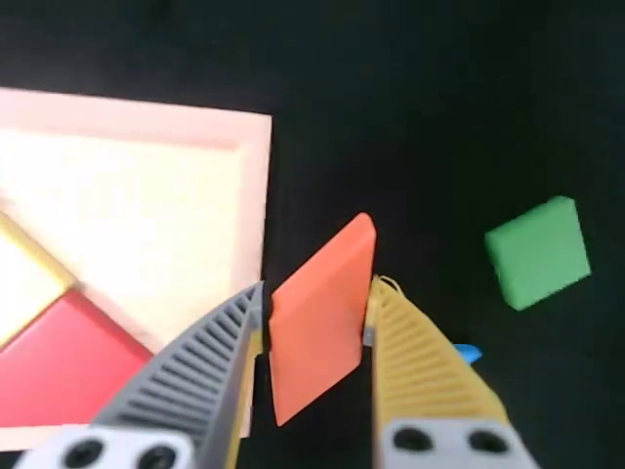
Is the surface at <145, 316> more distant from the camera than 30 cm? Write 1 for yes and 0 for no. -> 0
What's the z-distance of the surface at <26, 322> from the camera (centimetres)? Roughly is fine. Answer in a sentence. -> The distance from the camera to the surface at <26, 322> comes out to 14 cm.
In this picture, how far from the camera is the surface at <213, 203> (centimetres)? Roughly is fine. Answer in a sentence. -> From the look of it, the surface at <213, 203> is 15 cm from the camera.
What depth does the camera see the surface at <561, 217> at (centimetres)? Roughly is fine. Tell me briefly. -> The surface at <561, 217> is at a depth of 17 cm.
